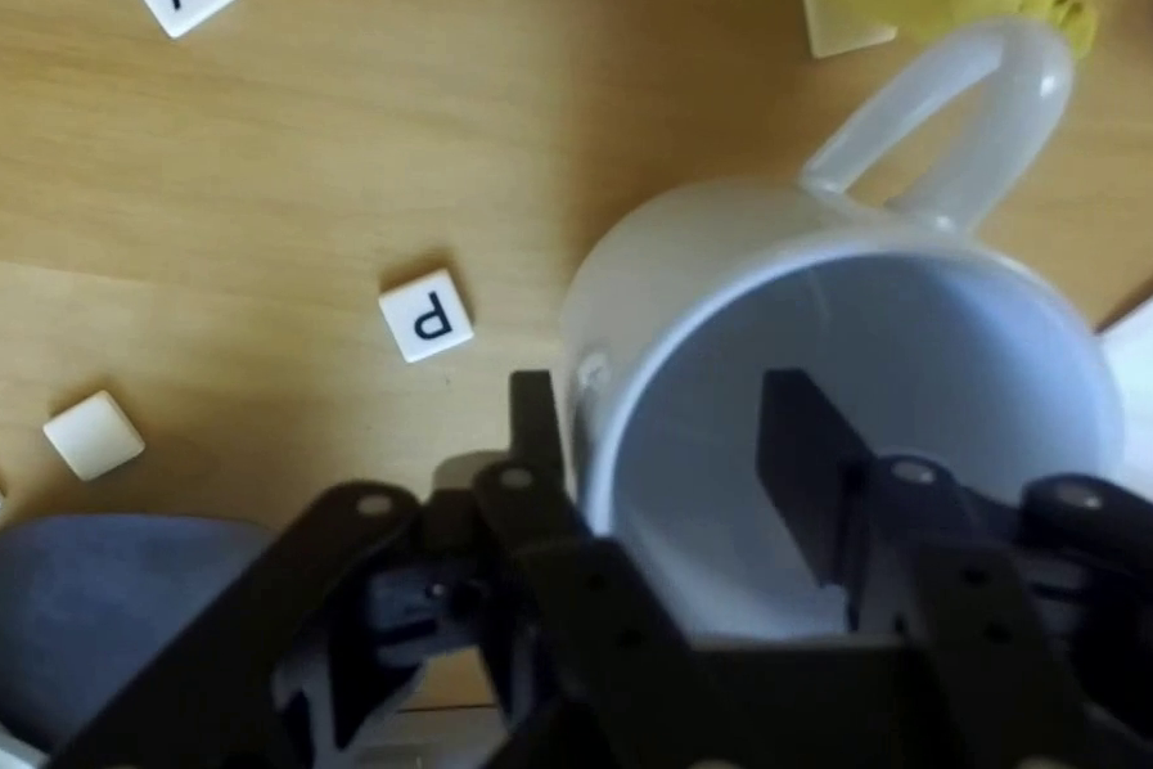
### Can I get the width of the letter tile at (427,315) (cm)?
I'd put it at 2.0cm.

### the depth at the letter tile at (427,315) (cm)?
I'd estimate 23.2cm.

